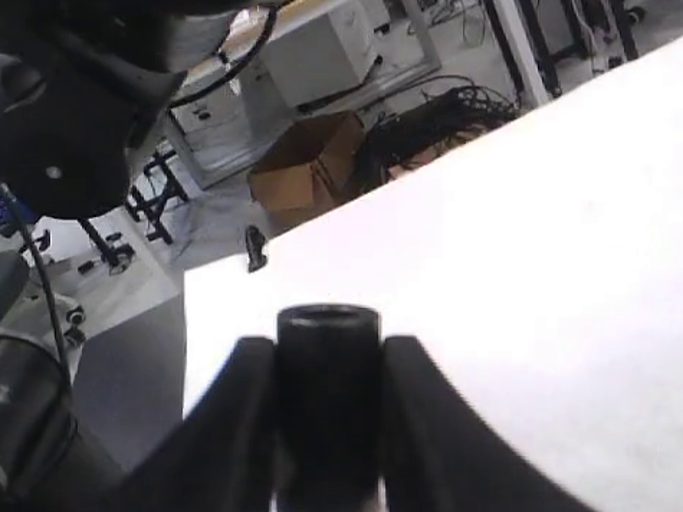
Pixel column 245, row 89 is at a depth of 333.2 centimeters.
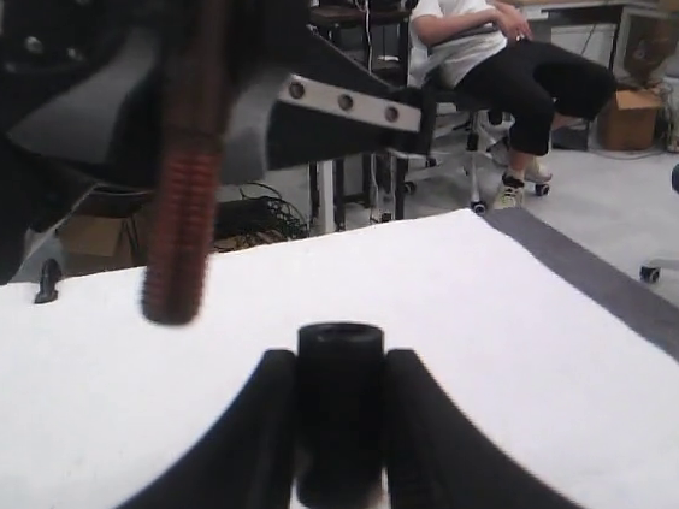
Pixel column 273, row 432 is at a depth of 8.7 centimeters.
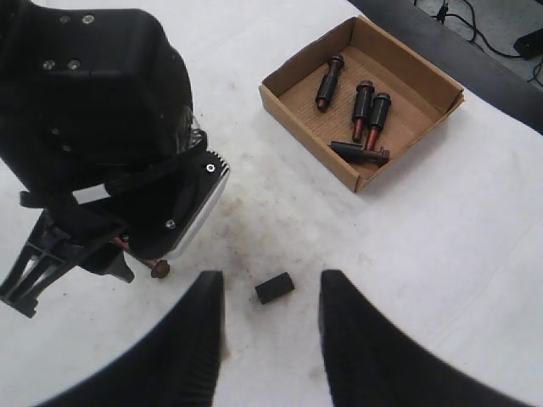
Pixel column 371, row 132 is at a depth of 44.9 centimeters.
